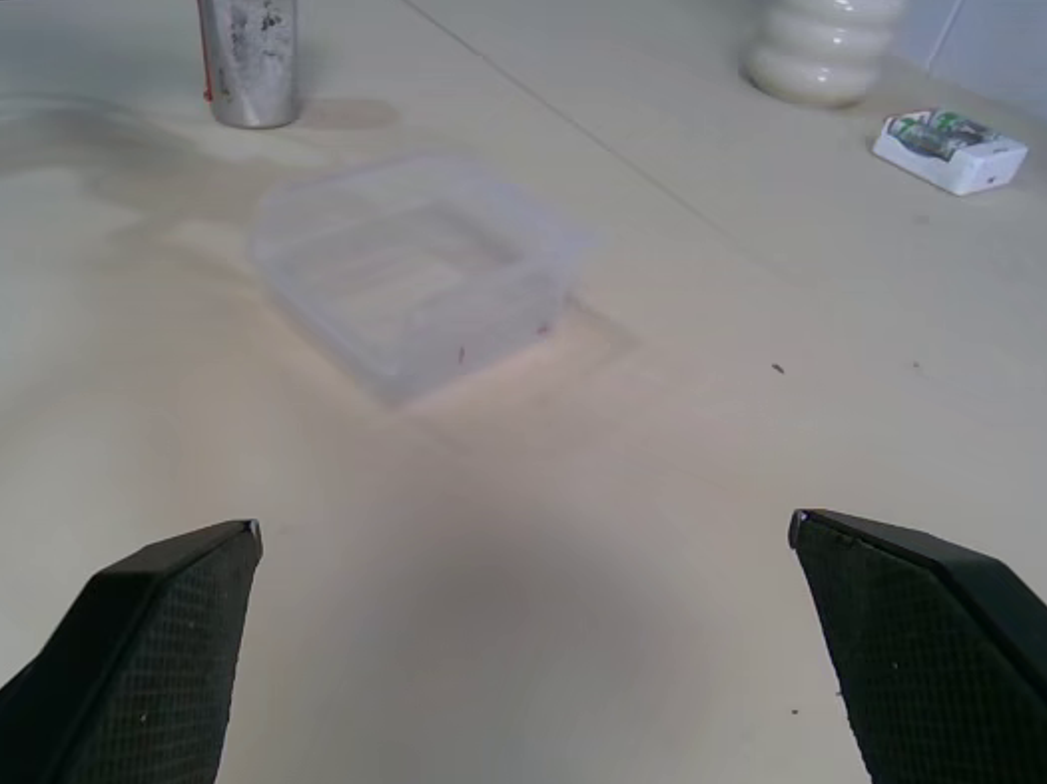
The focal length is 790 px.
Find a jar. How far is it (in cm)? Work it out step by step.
Position in the image: (822, 42)
Opposite edges: (748, 49), (886, 49)
Size in pixels = 886 - 748 = 138 px
Actual size: about 9.6 cm
Depth = focal length * actual size / size in pixels = 790 * 9.6 / 138 = 55.0 cm
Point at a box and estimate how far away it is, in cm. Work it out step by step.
Position in the image: (942, 146)
Opposite edges: (886, 120), (1010, 178)
Size in pixels = sqrt((1010 - 886)^2 + (178 - 120)^2) = 137 px
Actual size: about 8.8 cm
Depth = focal length * actual size / size in pixels = 790 * 8.8 / 137 = 50.7 cm
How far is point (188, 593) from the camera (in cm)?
7.9
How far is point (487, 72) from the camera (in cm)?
55.7
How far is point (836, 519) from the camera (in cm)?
9.5
